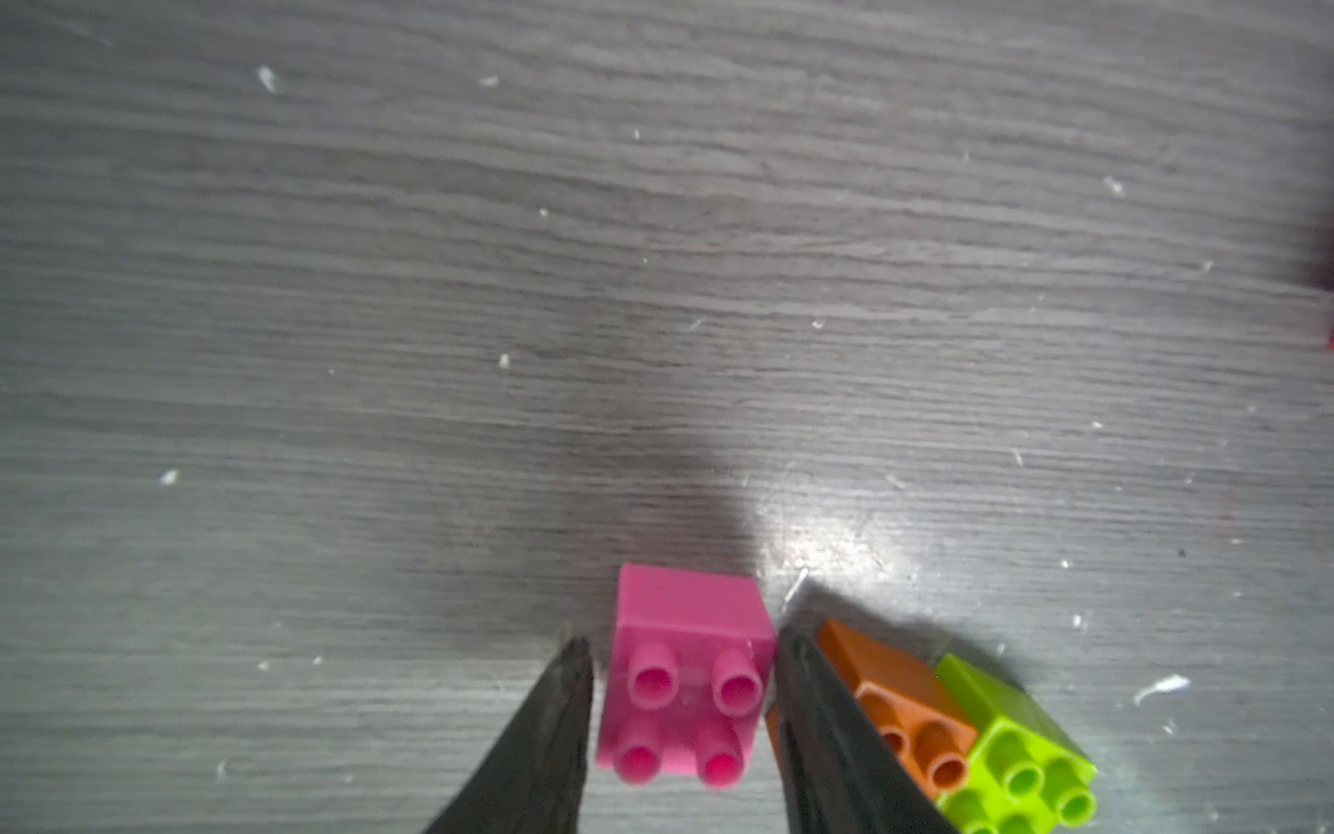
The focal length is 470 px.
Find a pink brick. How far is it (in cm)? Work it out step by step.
Pixel: (686, 687)
Edge pixels: (610, 670), (766, 689)
Size in the image = sqrt((766 - 610)^2 + (689 - 670)^2) = 157 px
Real size ≈ 2.9 cm
Distance from the camera = focal length * real size / size in the image = 470 * 2.9 / 157 = 8.7 cm
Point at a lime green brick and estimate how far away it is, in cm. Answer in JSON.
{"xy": [1010, 750], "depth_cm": 9.9}
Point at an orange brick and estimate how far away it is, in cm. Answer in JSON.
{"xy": [903, 692], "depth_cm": 9.8}
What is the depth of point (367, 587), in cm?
9.8
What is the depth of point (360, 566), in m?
0.097
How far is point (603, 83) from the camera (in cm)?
8.3
